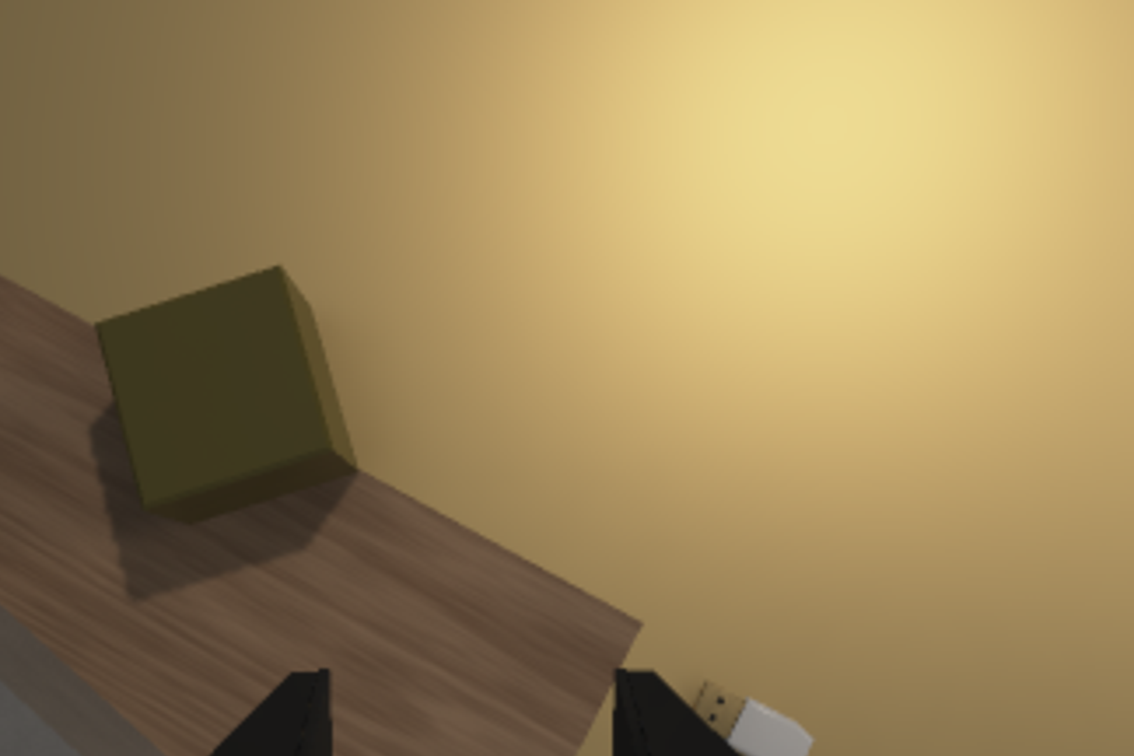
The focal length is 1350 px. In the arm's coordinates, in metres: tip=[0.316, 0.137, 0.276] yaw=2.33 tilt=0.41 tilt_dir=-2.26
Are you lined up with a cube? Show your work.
Cube: at (225, 397)
Going straight down, the gripper lands at: (514, 667)
Offset right in the image ≈ -0.076 m
Offset up in the image ≈ 0.074 m
Image right, in the arm's axes = (cos(yaw), sin(yaw)) = (cos(2.33), sin(2.33)) = (-0.688, 0.725)
Image up, in the arm's axes = (-sin(yaw), cos(yaw)) = (-0.725, -0.688)
Move = offset right * image right + offset up * image up = -0.076 * (-0.688, 0.725) + 0.074 * (-0.725, -0.688) = (-0.001, -0.106) m
New position = tip + move = (0.316, 0.137) + (-0.001, -0.106) = (0.315, 0.031) m
Length of the move = sqrt((-0.001)^2 + (-0.106)^2) = 0.106 m
Lined up (within 0.02 m)? 0.106 >= 0.02, so no
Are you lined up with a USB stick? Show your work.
USB stick: at (754, 729)
Going straight down, the gripper lands at: (514, 667)
Offset right in the image ≈ 0.068 m
Offset up in the image ≈ -0.017 m
Image right, in the arm's axes = (cos(yaw), sin(yaw)) = (cos(2.33), sin(2.33)) = (-0.688, 0.725)
Image up, in the arm's axes = (-sin(yaw), cos(yaw)) = (-0.725, -0.688)
Move = offset right * image right + offset up * image up = 0.068 * (-0.688, 0.725) + (-0.017) * (-0.725, -0.688) = (-0.034, 0.061) m
New position = tip + move = (0.316, 0.137) + (-0.034, 0.061) = (0.282, 0.198) m
Length of the move = sqrt((-0.034)^2 + 0.061^2) = 0.070 m
Lined up (within 0.02 m)? 0.070 >= 0.02, so no
